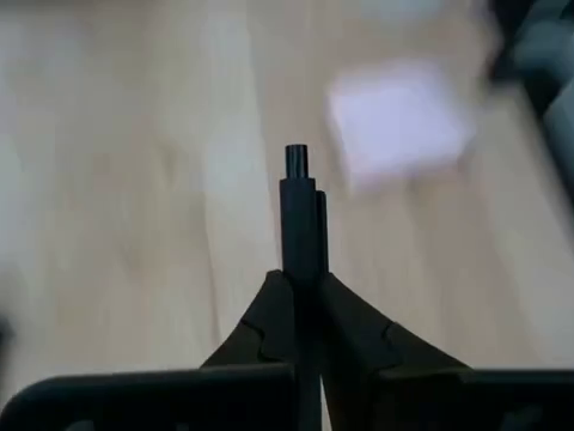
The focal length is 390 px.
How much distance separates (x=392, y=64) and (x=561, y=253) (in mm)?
166

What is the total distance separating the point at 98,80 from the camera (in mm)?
309

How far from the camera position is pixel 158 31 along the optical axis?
1.051 ft

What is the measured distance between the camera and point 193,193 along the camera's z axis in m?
0.267

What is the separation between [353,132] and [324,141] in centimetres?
2.2

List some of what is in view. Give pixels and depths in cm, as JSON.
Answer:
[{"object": "slim black pen", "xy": [299, 228], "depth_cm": 9.9}]

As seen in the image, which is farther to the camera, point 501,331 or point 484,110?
point 484,110

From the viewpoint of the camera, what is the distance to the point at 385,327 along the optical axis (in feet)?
0.240

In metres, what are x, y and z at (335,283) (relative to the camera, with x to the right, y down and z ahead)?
(0.012, 0.017, 0.099)

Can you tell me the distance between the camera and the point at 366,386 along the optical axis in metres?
0.061

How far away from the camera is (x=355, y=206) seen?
252mm

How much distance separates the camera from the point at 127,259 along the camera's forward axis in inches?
10.03

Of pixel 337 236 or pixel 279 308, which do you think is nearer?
pixel 279 308

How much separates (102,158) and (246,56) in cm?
13.6

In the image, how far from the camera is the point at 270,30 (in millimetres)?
309

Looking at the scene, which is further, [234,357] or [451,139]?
[451,139]

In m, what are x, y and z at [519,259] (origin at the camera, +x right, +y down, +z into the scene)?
(0.137, 0.026, 0.233)

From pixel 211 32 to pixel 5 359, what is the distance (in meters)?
0.281
